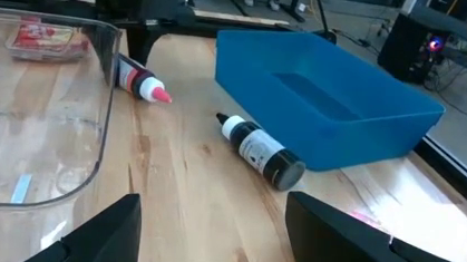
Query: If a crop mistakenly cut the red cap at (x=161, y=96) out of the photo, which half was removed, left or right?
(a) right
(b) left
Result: b
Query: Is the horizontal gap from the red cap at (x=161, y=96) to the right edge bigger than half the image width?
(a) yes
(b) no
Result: a
